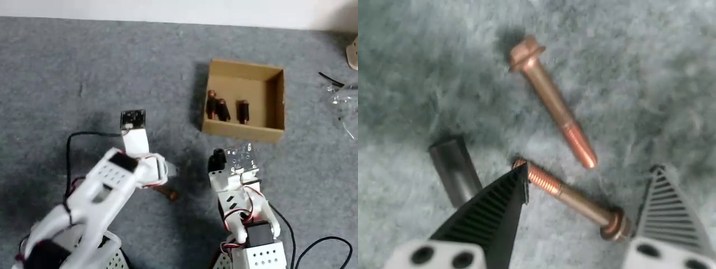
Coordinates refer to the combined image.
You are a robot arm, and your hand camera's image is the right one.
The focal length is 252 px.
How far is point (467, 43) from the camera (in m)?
0.127
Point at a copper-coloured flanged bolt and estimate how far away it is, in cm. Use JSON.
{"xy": [568, 196], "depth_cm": 14.1}
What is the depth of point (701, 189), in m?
0.155
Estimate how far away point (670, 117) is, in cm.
14.4
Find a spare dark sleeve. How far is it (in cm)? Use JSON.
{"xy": [455, 169], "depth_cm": 12.5}
